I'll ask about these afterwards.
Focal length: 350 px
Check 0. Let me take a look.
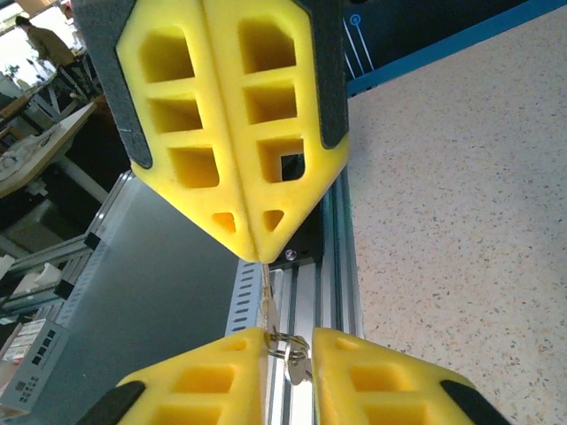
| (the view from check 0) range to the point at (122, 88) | 7.3 cm. |
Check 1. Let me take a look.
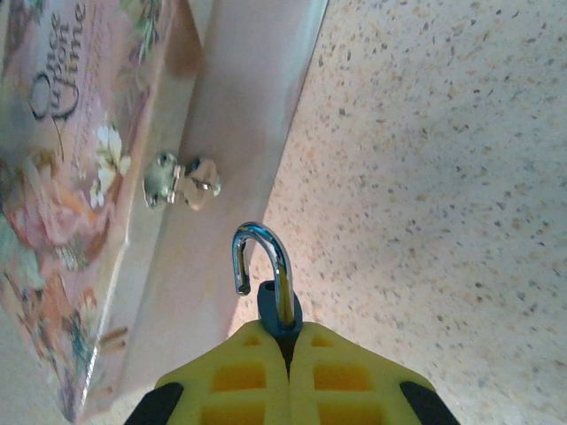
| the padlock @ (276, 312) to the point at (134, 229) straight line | 7.5 cm. |
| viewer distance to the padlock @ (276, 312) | 9.0 cm. |
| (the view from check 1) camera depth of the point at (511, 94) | 13.2 cm. |
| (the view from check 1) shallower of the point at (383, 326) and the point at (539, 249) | The point at (539, 249). |
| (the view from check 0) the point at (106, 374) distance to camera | 44.6 cm. |
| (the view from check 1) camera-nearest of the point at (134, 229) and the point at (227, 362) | The point at (227, 362). |
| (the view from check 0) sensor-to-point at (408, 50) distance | 62.0 cm. |
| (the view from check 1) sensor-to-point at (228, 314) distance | 21.0 cm. |
